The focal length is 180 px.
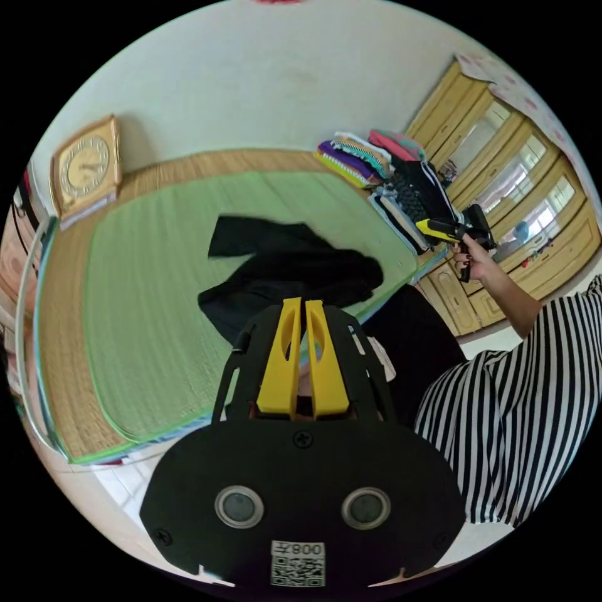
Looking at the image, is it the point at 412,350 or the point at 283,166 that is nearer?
the point at 412,350

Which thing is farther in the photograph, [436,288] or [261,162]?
[436,288]

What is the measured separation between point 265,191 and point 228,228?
242 millimetres

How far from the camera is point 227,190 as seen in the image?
489 mm

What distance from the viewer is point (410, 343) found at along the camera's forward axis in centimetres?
43.3

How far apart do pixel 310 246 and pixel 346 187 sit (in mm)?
556

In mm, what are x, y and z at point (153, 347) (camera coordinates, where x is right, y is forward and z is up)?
(-296, 266, -79)

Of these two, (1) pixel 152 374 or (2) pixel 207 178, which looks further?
(2) pixel 207 178

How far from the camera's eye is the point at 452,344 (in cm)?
40.6

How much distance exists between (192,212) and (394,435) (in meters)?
0.61

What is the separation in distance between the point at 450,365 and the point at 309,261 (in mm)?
481

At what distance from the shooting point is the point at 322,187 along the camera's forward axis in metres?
0.68

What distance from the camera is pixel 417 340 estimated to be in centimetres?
43.2

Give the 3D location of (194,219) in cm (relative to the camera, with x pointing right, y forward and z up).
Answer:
(-31.1, 40.9, 24.6)

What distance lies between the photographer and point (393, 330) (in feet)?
1.54

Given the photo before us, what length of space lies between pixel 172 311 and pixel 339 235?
0.54 metres

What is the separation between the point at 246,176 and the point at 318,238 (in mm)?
397

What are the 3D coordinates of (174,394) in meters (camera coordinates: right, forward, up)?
(-0.240, 0.247, -0.161)

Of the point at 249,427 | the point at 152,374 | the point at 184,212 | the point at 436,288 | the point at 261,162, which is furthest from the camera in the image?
the point at 436,288

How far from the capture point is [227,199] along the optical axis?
1.558 feet

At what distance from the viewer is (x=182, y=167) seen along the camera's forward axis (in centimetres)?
47.3

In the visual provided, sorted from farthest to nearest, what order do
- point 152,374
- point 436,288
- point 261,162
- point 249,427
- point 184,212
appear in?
point 436,288 → point 261,162 → point 184,212 → point 152,374 → point 249,427

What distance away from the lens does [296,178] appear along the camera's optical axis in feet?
2.13
